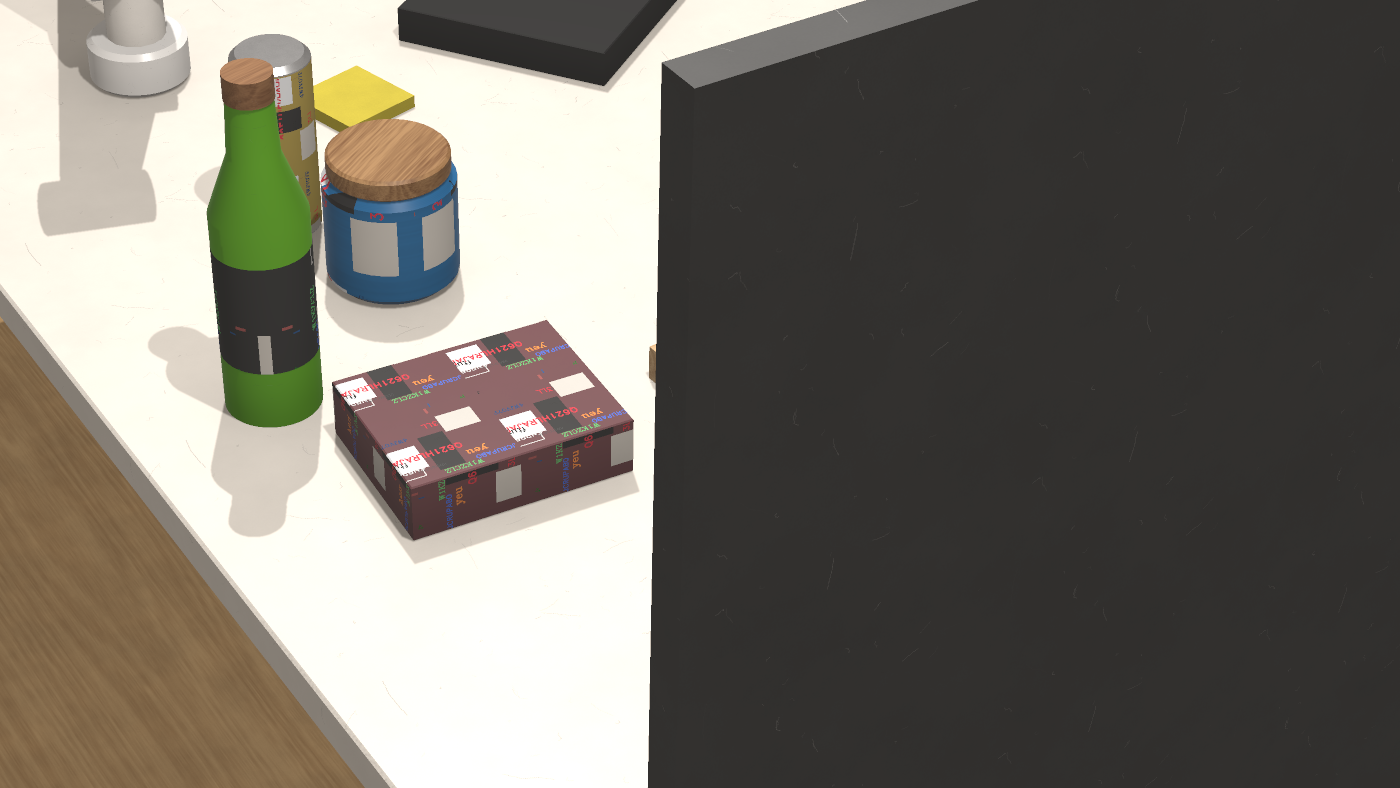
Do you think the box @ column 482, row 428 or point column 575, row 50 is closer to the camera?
box @ column 482, row 428
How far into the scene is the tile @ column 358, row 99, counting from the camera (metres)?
1.96
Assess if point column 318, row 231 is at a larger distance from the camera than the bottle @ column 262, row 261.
yes
